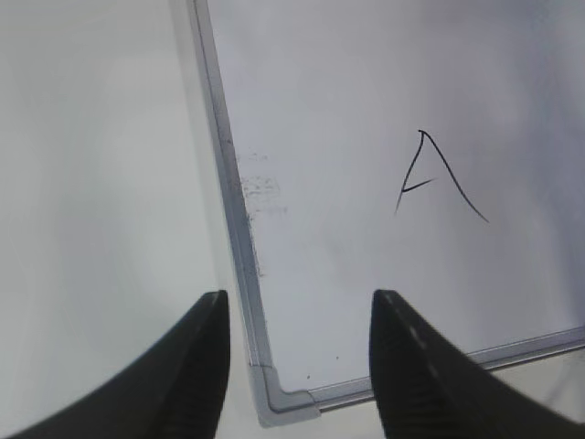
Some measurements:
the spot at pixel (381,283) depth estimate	36.9 cm.
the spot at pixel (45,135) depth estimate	36.3 cm.
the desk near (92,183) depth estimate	36.1 cm.
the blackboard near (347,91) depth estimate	39.3 cm.
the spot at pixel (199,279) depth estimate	35.9 cm.
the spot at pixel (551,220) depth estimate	39.6 cm.
